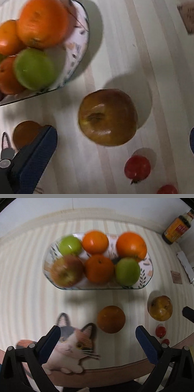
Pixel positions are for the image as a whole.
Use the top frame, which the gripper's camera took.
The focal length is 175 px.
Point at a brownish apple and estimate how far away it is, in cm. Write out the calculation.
Position in the image: (108, 116)
Endpoints: (77, 117), (137, 117)
Size in the image = 137 - 77 = 60 px
Real size ≈ 6.2 cm
Distance from the camera = focal length × real size / size in the image = 175 × 6.2 / 60 = 18.1 cm
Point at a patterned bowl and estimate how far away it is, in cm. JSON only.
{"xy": [79, 44], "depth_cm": 23.7}
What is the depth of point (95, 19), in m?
0.254
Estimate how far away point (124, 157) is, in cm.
20.7
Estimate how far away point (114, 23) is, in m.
0.244
